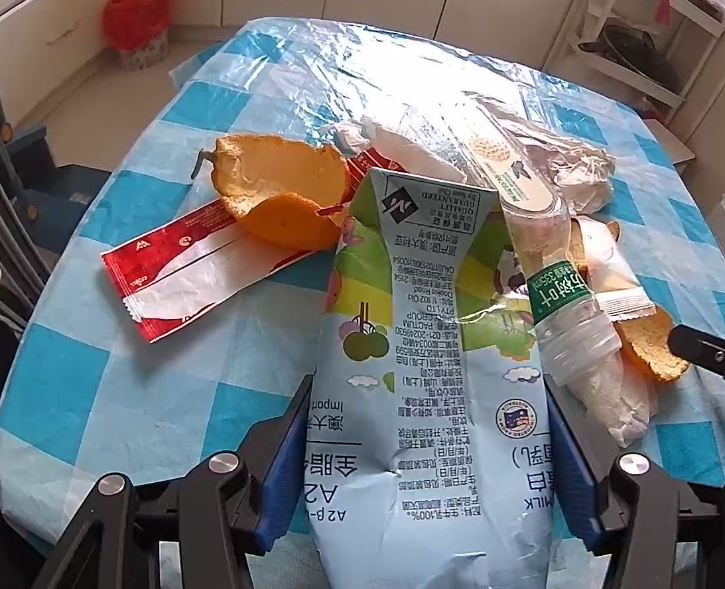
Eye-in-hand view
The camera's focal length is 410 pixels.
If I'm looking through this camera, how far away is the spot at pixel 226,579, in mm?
49 mm
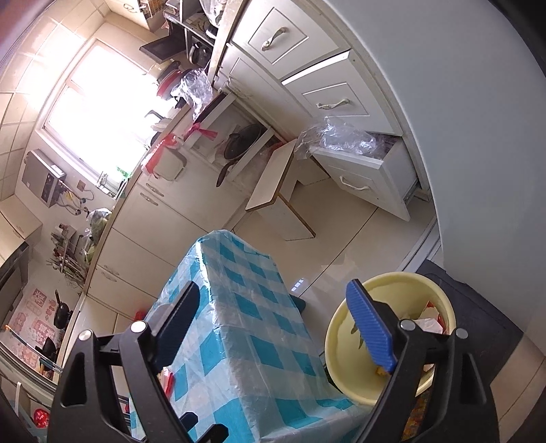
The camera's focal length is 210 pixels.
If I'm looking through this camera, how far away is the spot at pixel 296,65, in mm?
396 mm
